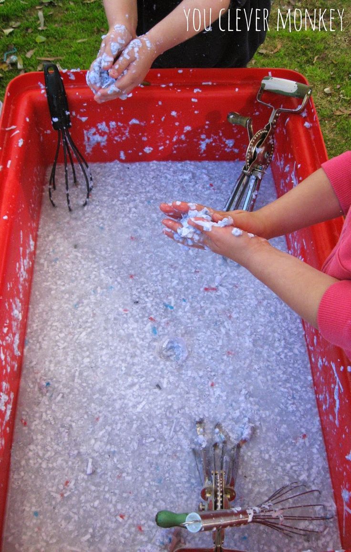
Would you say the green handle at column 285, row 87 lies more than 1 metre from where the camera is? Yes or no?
No
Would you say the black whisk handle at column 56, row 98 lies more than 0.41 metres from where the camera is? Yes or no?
Yes
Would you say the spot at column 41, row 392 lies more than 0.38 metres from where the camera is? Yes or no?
Yes
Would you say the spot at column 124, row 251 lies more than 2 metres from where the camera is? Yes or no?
No
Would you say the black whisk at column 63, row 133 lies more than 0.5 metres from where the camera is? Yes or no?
Yes
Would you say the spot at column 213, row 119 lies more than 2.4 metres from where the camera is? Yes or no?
No
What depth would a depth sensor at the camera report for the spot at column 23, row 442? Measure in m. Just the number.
0.760
